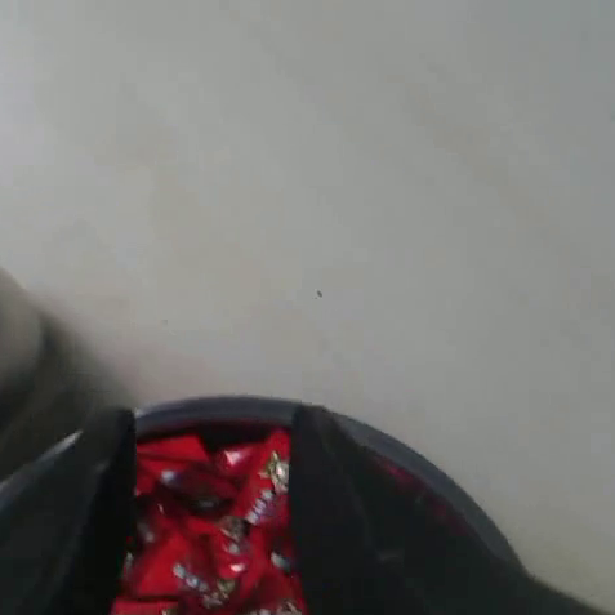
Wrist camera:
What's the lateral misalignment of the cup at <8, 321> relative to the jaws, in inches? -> left by 2.4in
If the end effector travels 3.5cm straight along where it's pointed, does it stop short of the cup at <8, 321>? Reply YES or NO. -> YES
